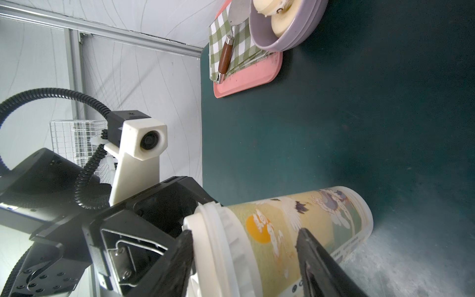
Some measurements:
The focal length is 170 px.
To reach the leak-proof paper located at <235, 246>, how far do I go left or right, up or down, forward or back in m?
0.003 meters left, 0.001 meters down and 0.002 meters back

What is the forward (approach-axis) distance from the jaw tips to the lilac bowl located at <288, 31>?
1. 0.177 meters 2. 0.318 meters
1.

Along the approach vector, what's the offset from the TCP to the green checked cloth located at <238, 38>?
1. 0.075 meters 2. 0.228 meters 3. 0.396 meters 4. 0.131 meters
3.

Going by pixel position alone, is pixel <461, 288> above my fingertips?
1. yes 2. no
2.

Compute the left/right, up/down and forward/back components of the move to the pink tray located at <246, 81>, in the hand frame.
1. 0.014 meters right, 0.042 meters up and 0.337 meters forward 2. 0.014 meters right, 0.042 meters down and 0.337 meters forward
1.

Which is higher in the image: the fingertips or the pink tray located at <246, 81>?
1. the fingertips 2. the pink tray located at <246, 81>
2.

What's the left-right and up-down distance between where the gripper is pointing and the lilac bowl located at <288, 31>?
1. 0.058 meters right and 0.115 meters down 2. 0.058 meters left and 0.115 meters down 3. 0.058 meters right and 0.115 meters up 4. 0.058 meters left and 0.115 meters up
3.

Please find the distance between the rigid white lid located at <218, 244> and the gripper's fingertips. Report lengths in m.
0.013 meters

